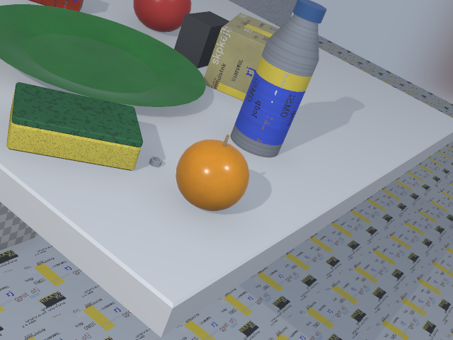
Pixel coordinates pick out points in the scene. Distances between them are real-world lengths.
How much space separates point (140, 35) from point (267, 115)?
10.26 inches

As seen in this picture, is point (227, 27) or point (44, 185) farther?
point (227, 27)

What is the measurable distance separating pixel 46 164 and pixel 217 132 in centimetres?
21.5

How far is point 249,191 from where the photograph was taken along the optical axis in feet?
1.850

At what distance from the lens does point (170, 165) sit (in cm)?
55.5

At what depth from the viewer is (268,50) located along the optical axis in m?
0.602

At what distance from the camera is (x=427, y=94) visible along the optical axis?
4.797 meters

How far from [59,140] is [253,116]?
0.686 feet

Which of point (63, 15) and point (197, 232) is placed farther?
point (63, 15)

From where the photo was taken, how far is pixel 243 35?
734 millimetres

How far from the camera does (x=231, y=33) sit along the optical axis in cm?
73.2

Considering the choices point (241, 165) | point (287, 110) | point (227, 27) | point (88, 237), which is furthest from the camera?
point (227, 27)

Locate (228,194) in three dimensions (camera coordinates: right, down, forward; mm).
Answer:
(1, 19, 484)

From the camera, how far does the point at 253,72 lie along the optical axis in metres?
0.744

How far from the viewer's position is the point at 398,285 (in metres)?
2.195

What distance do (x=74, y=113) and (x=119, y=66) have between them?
0.208 meters

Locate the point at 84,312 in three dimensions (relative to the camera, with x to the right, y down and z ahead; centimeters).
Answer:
(-35.7, 35.7, 156.2)

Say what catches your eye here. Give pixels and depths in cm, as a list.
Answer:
- plate (96, 57): 71.0 cm
- box (237, 55): 74.0 cm
